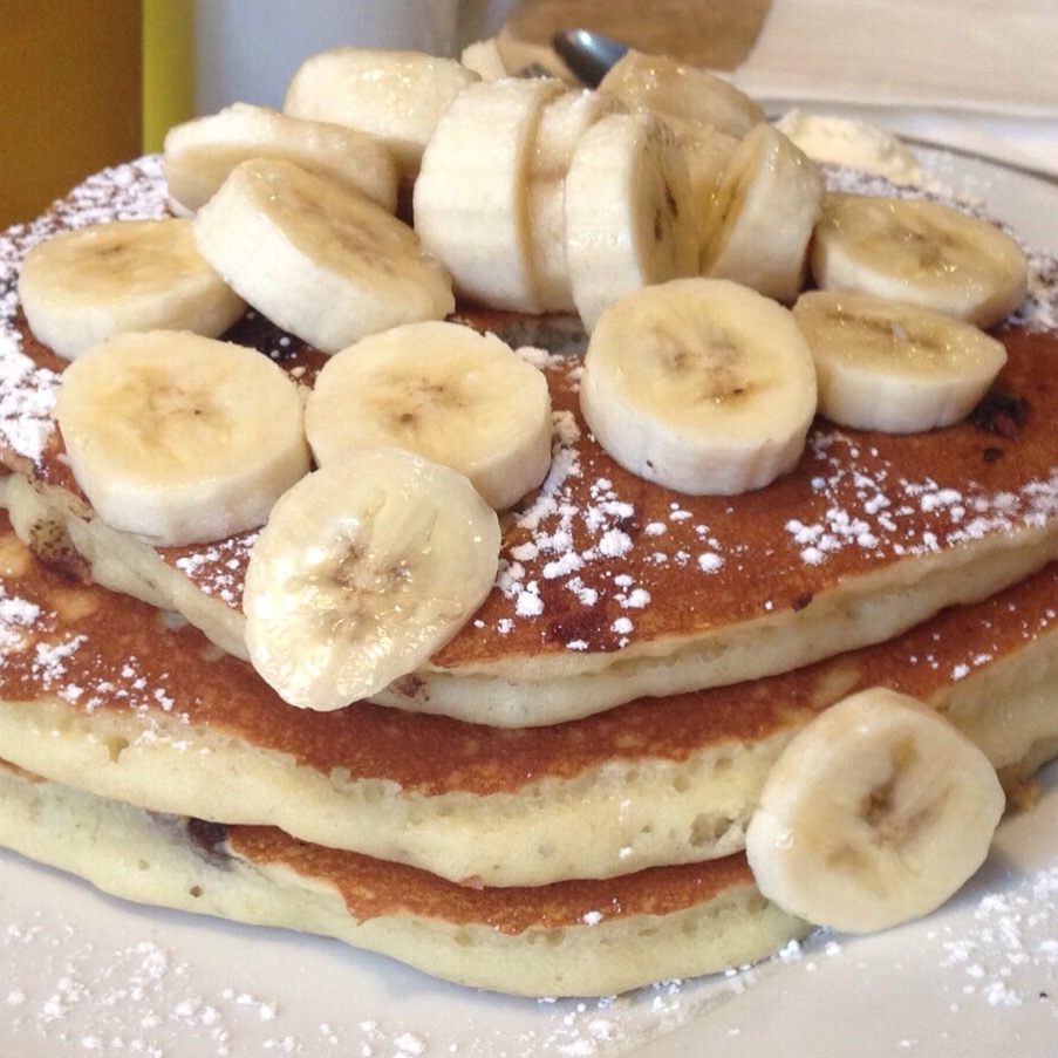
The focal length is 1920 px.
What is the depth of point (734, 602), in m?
0.23
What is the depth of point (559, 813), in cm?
23.1
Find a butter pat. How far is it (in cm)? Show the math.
Position in the image: (852, 145)
Edges: (778, 120), (921, 169)
Size in the image = √((921 − 778)² + (169 − 120)²) = 151 px
Actual size ≈ 3.0 cm
Distance from the camera = focal length × actual size / size in the image = 1920 × 3.0 / 151 = 38.1 cm
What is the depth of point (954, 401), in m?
0.25
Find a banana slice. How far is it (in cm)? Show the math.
Position in the image: (364, 574)
Edges: (264, 677), (465, 478)
Size in the image = √((465 − 264)² + (677 − 478)²) = 283 px
Actual size ≈ 3.3 cm
Distance from the camera = focal length × actual size / size in the image = 1920 × 3.3 / 283 = 22.4 cm
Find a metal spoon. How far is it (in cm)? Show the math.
Position in the image: (587, 53)
Edges: (551, 40), (614, 62)
Size in the image = √((614 − 551)² + (62 − 40)²) = 67 px
Actual size ≈ 1.5 cm
Distance from the camera = focal length × actual size / size in the image = 1920 × 1.5 / 67 = 43.0 cm
